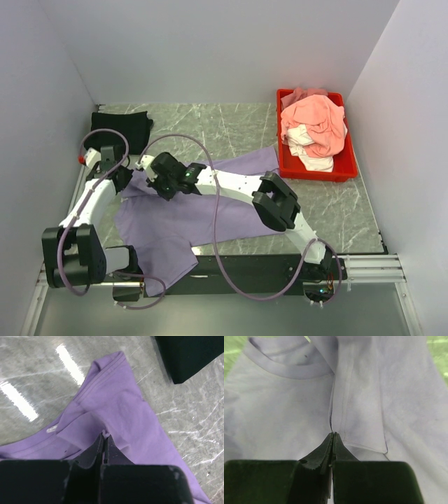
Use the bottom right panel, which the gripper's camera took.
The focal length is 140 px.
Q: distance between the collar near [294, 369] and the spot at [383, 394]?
That's roughly 139 mm.
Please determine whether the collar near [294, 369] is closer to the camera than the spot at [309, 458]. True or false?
False.
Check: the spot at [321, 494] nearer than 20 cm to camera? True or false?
True.
